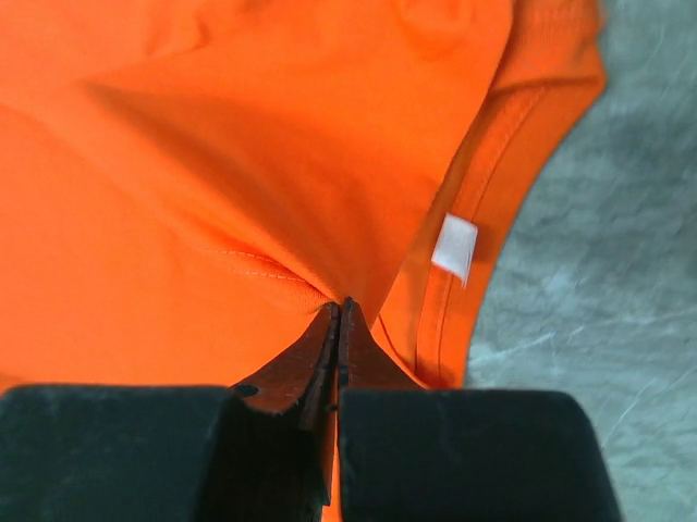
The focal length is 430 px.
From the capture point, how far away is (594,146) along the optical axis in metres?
0.189

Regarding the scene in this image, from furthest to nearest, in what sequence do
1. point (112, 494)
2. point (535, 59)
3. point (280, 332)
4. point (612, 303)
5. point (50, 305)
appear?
point (50, 305) → point (280, 332) → point (612, 303) → point (535, 59) → point (112, 494)

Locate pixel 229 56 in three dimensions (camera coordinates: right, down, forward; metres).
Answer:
(-0.062, -0.098, 0.204)

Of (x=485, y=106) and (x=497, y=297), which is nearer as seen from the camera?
(x=485, y=106)

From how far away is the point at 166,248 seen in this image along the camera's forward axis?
0.250 meters

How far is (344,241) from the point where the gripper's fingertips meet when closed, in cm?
5.1

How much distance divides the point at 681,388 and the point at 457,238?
0.139 meters

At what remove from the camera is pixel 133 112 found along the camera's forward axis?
0.209 meters

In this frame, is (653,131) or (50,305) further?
(50,305)

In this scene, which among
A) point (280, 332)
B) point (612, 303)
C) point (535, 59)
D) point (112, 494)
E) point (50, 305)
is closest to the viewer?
point (112, 494)

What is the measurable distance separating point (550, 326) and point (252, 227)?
6.16 inches

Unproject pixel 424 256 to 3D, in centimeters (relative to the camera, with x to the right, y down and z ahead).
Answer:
(3.4, -0.1, 21.8)

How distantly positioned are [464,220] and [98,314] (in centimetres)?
23.8

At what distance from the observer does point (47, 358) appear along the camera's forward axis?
29.9 cm

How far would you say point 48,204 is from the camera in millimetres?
257

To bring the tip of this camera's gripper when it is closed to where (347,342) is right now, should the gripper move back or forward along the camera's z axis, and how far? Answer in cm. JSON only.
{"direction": "back", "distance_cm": 4.6}

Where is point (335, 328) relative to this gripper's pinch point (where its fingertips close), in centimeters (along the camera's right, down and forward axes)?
(0.0, 0.0, -3.5)

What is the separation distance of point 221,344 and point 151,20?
0.588 feet

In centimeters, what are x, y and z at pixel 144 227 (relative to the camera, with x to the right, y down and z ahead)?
(-12.4, -1.8, 24.8)

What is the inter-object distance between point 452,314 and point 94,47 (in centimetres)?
23.0

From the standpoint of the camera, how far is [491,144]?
0.194 m

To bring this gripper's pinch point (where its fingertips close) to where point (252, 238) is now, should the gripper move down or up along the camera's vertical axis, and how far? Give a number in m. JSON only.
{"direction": "up", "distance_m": 0.027}

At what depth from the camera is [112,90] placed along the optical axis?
0.704 feet

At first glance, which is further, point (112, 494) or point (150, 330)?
point (150, 330)

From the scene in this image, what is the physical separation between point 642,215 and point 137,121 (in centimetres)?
24.2

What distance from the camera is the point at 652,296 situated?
0.670ft

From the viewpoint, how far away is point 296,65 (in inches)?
7.82
